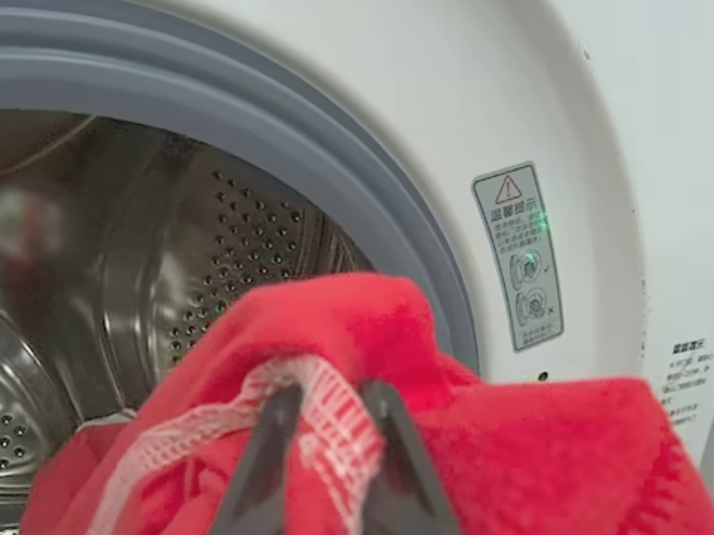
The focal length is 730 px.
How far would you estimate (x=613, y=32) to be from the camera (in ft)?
0.76

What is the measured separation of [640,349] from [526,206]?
0.278 ft

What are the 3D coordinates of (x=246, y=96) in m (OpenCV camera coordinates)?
(-0.031, -0.048, 0.205)

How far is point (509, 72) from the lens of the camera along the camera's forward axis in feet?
0.78

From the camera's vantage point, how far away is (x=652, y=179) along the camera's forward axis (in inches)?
10.42

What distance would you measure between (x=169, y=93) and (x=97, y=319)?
0.39 m

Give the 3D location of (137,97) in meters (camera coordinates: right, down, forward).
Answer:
(-0.058, -0.044, 0.192)

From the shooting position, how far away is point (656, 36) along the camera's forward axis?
0.24 m

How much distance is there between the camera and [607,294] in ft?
0.96

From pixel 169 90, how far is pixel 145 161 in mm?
327

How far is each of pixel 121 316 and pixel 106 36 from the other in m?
0.39

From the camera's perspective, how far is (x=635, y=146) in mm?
255

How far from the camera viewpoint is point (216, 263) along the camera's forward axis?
556 mm

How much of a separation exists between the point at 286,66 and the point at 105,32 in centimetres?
5.0

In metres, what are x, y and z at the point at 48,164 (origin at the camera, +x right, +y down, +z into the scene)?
(-0.204, -0.067, 0.479)

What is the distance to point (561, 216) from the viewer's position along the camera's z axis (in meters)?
0.27

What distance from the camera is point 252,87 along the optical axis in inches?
7.99

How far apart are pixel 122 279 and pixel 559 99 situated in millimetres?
384
